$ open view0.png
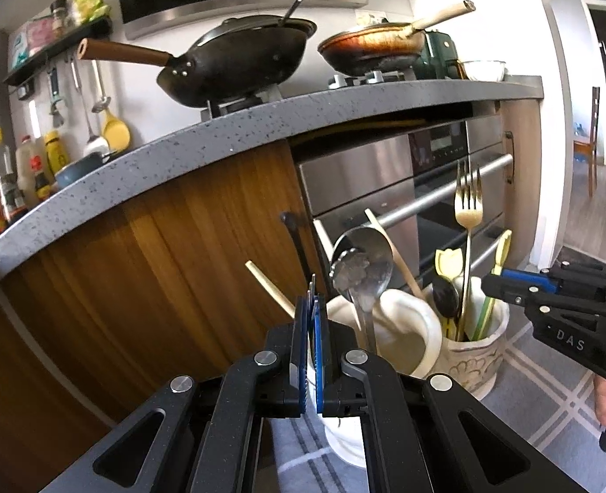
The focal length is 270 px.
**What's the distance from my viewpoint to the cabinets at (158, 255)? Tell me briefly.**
Maybe 11.5 inches.

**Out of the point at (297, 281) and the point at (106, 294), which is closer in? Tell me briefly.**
The point at (106, 294), by the look of it.

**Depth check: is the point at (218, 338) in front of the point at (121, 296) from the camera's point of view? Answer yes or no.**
No.

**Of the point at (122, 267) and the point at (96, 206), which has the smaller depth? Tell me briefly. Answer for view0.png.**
Closer: the point at (96, 206)

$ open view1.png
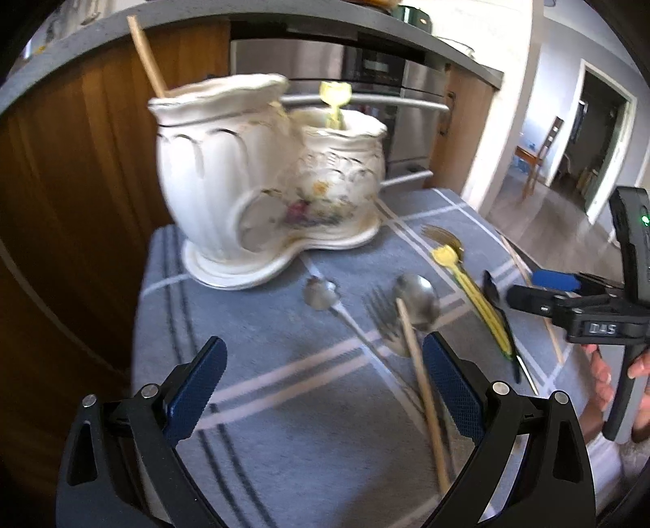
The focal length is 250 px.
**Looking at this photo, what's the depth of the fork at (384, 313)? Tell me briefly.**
The camera is 7.6 inches from the fork at (384, 313).

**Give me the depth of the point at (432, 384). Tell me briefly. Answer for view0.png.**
It's roughly 2.5 inches from the lens.

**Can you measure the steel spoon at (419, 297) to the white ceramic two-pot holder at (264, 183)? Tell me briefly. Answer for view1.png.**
Close to 6.0 inches.

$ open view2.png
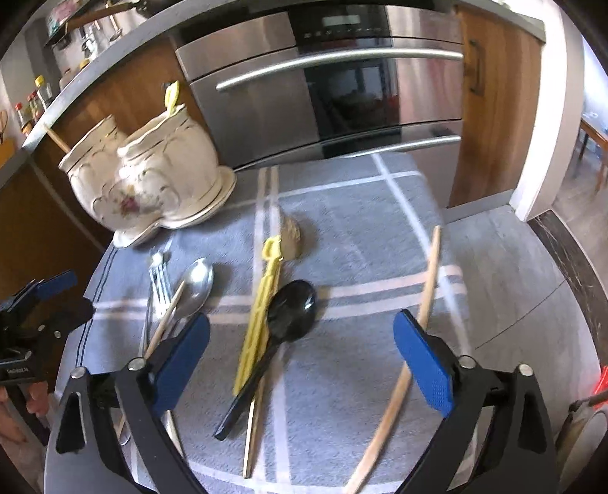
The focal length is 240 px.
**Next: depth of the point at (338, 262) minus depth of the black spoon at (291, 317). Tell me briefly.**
By about 1.1 inches.

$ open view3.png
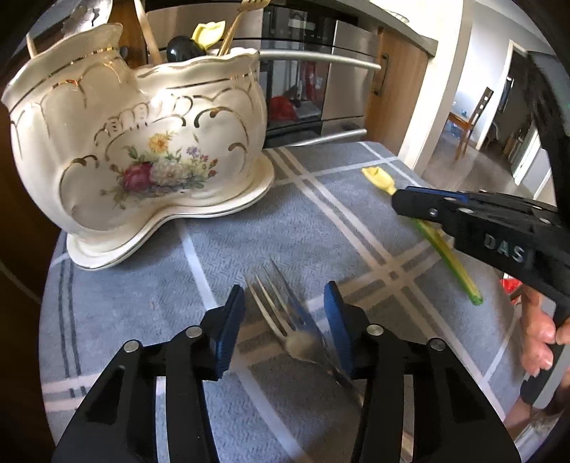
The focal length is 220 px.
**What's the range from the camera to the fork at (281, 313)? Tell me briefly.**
The camera is 4.8 inches from the fork at (281, 313).

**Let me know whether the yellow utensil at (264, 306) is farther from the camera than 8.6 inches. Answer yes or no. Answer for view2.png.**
No.

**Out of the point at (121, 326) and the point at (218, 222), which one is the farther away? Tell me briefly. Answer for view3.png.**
It's the point at (218, 222).

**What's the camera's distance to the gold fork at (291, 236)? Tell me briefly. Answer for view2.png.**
Maybe 7.2 inches.

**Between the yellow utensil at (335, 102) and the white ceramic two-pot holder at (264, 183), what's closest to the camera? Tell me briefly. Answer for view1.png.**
The white ceramic two-pot holder is closest.

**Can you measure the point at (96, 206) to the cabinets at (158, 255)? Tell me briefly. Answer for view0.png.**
About 3.8 inches.

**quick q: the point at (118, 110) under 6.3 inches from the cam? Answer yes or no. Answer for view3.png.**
Yes.

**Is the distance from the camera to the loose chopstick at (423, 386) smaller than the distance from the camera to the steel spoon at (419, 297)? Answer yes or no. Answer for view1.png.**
Yes.

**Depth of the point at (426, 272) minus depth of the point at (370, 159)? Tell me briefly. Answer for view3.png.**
Estimated -3.8 inches.

